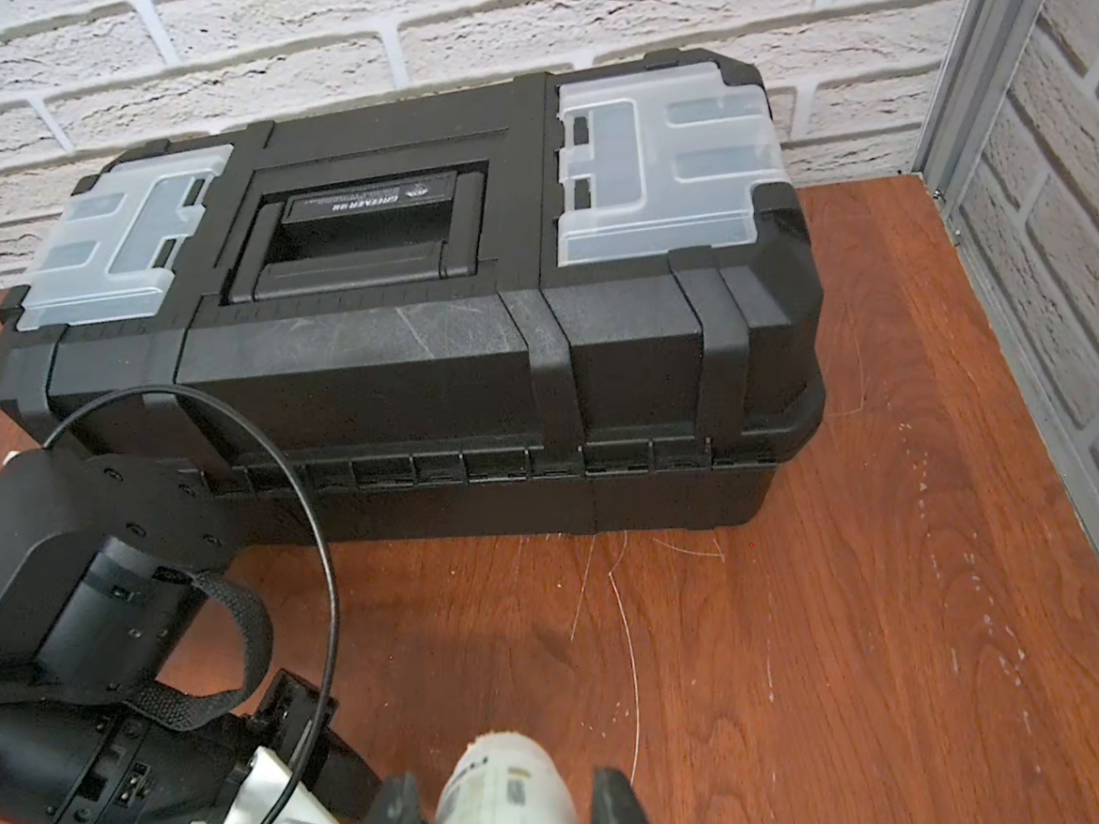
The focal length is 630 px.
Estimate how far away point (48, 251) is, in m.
0.336
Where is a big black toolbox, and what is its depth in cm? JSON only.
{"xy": [497, 289], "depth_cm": 25.9}
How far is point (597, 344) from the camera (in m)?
0.250
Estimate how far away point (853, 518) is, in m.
0.361
